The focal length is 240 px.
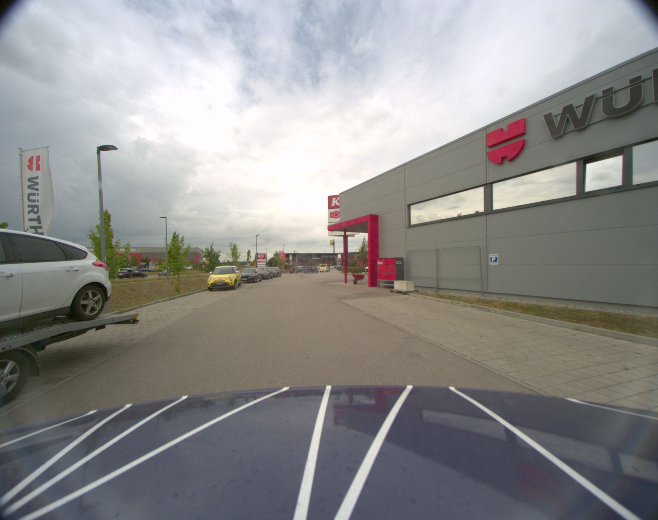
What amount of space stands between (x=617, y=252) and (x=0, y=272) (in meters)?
12.4

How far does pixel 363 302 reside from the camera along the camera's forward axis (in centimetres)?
977

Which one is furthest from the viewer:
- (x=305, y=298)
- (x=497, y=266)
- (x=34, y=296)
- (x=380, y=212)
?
(x=380, y=212)

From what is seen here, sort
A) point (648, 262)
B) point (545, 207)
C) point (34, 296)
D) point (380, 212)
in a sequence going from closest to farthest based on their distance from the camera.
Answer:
point (34, 296) → point (648, 262) → point (545, 207) → point (380, 212)

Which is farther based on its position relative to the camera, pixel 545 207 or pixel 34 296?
pixel 545 207

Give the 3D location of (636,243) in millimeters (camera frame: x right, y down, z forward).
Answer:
(7948, -425, 6207)

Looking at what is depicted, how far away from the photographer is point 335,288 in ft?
48.6

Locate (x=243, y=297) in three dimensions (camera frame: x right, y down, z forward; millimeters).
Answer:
(-4564, 2010, 12735)

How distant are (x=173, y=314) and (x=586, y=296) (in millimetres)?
13543

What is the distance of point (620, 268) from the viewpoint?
253 inches

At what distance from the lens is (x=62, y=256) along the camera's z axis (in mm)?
3924

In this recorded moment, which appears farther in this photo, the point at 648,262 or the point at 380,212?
the point at 380,212

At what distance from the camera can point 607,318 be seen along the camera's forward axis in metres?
5.92

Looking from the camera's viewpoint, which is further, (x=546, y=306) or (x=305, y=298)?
(x=305, y=298)

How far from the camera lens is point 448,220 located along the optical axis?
10686 millimetres

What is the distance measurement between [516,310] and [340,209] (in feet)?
42.1

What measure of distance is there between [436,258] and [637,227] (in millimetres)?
5801

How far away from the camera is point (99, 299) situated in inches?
173

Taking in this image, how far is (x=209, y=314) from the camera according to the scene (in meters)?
8.53

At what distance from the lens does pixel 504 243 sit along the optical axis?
28.8 ft

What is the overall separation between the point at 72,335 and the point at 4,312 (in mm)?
905

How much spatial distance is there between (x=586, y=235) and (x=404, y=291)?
606 centimetres

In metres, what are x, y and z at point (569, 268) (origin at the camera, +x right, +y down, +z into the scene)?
(7.32, 0.26, 7.28)
